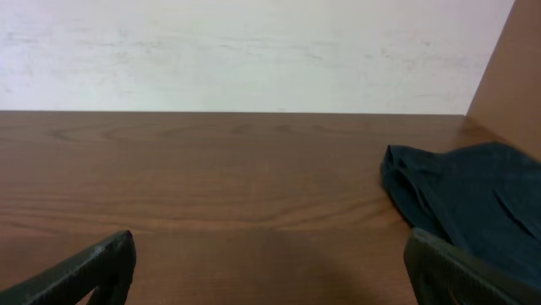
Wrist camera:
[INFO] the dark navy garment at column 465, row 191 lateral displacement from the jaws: Right 0.26m.
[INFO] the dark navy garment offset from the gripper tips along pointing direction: 0.24m.
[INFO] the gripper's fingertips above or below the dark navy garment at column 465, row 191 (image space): Below.
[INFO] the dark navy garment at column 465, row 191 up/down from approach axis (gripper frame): Down 0.13m.
